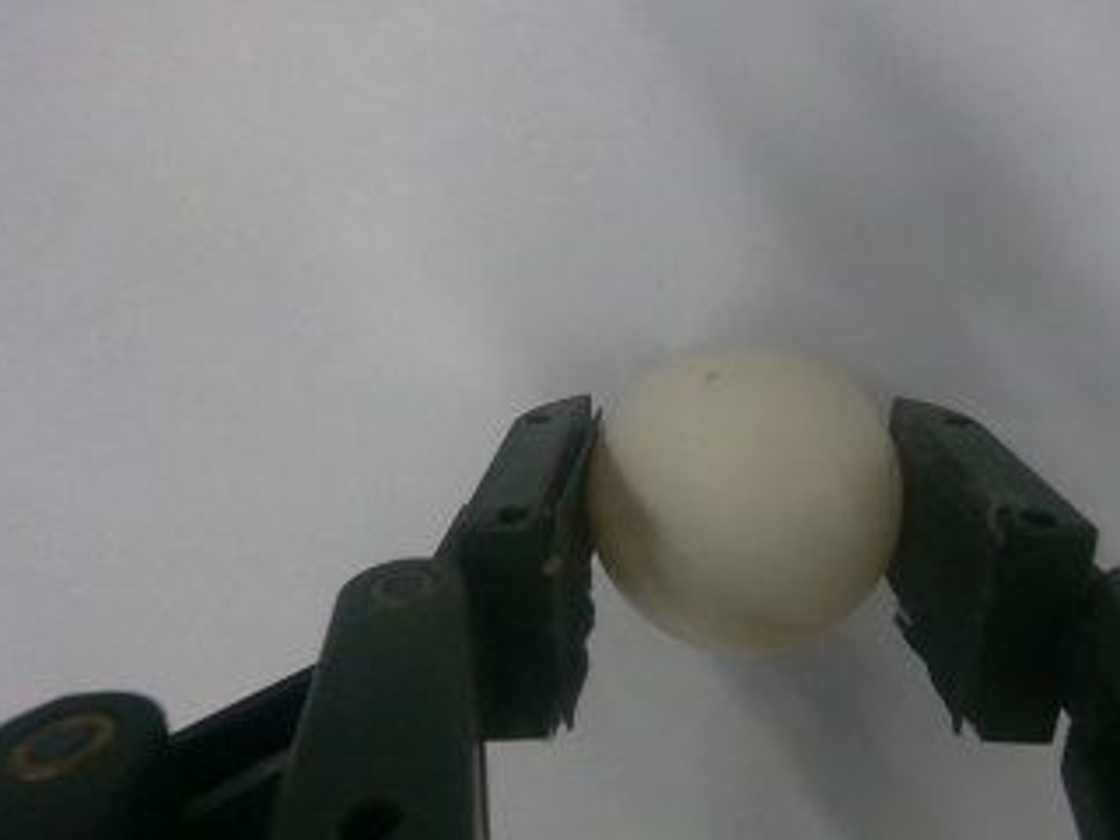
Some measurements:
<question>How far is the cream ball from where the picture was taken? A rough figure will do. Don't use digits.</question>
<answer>seven centimetres</answer>
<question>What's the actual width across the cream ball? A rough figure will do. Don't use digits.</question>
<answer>three centimetres</answer>
